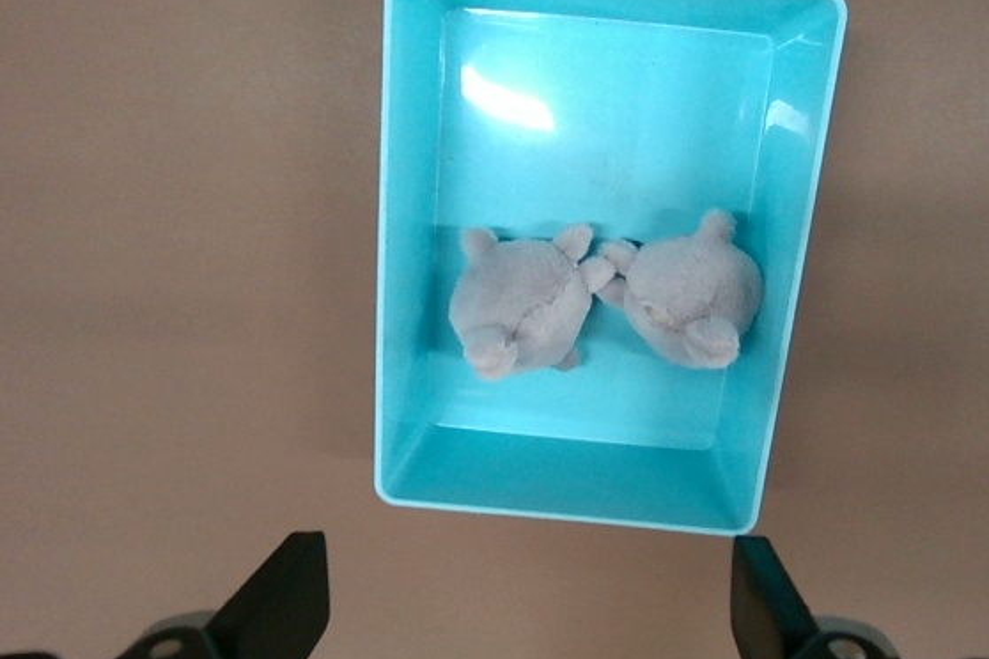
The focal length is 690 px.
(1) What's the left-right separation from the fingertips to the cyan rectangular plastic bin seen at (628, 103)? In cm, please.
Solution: 5cm right.
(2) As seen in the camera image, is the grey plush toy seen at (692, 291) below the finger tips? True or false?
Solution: False.
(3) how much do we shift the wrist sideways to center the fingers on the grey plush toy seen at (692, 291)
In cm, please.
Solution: 8cm right.
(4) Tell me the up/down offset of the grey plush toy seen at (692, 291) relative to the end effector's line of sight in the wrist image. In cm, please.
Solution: 5cm up.
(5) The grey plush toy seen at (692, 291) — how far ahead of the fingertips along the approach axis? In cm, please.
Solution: 27cm.
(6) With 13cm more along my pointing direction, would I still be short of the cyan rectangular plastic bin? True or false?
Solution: True.
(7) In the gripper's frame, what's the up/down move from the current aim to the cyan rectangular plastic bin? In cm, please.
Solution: 18cm up.
